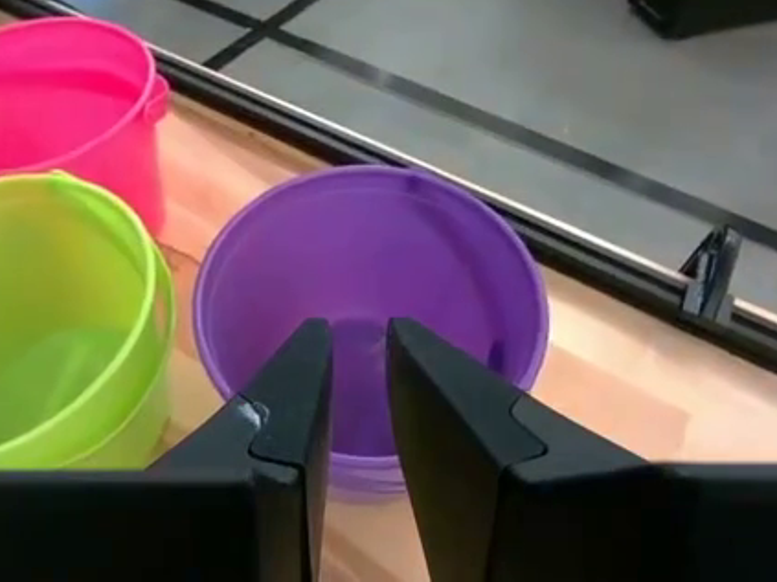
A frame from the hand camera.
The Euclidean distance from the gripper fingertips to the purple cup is 0.220m.
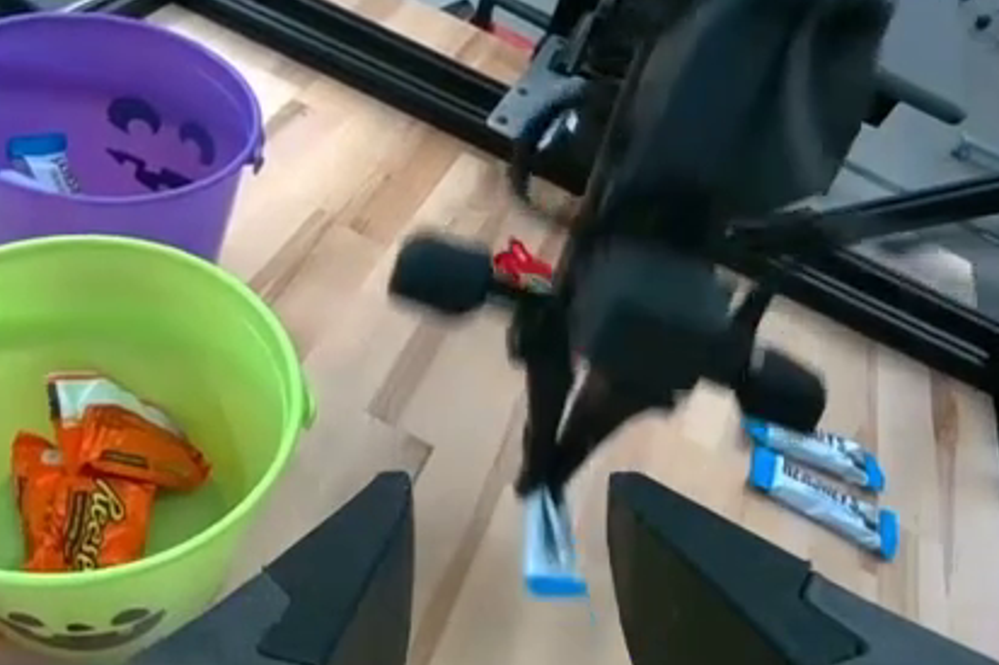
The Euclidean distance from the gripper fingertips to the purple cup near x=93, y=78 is 0.408m.
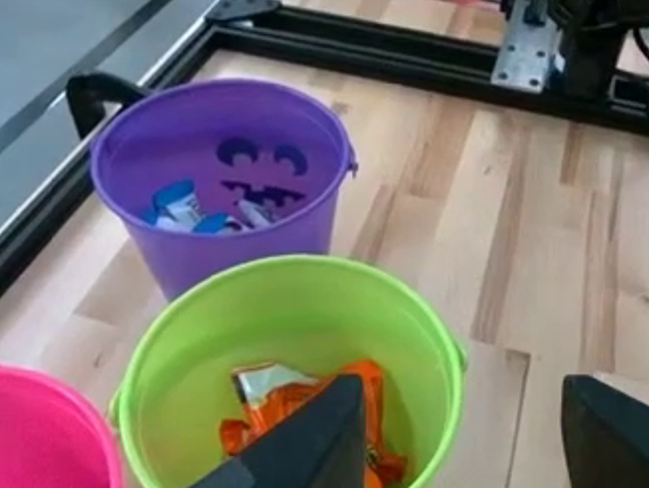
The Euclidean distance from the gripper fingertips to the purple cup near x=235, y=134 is 0.383m.
